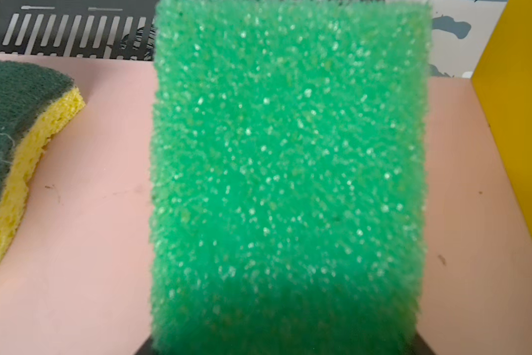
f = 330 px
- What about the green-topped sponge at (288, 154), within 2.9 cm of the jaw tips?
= Nope.
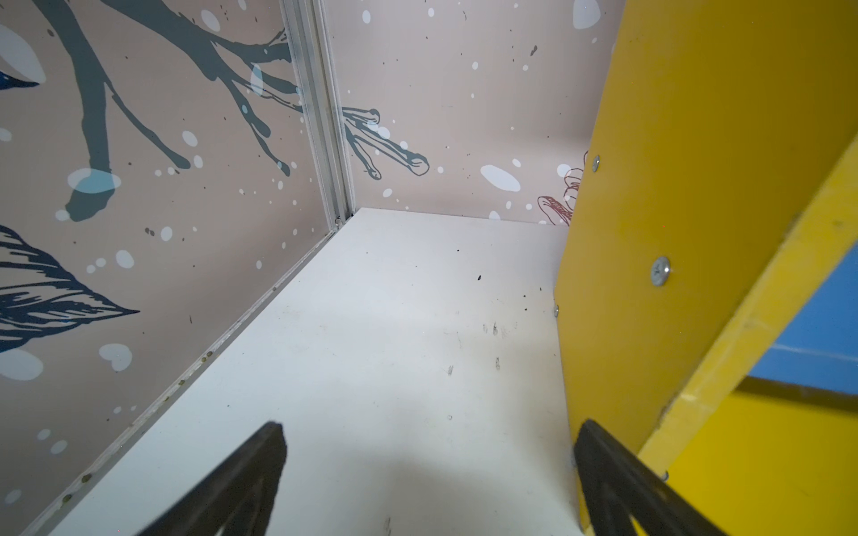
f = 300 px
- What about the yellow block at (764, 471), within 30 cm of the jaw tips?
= Yep.
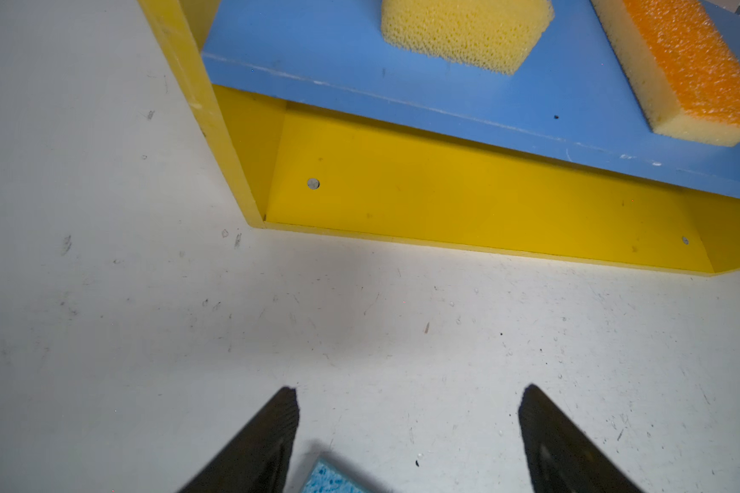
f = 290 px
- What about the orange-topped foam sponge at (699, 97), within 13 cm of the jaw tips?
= Nope.
